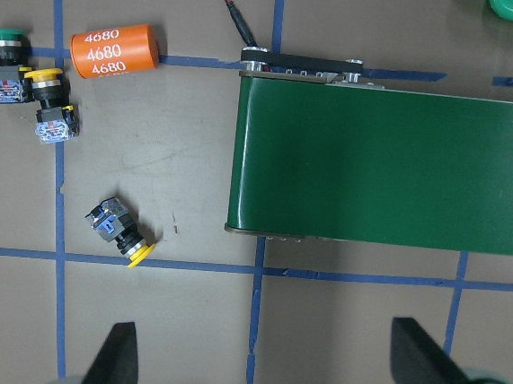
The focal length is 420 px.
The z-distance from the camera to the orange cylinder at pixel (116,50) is 16.4 in.
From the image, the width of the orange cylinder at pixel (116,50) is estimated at 1.7 in.
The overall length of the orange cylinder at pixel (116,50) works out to 3.4 in.
